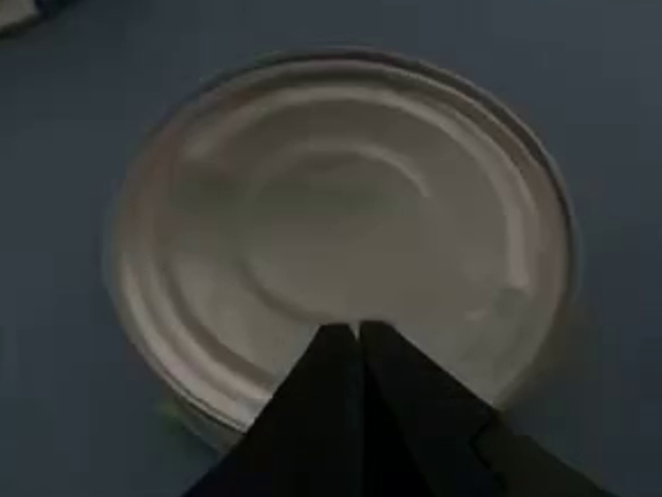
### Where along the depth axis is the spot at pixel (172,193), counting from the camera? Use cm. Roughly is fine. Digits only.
13

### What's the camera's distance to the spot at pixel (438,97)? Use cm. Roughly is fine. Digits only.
14

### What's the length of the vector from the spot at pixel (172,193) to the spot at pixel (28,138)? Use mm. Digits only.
77

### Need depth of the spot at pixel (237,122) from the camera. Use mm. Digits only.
139

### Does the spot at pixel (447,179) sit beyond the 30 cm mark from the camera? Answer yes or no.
No

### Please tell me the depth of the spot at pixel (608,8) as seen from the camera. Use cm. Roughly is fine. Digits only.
22

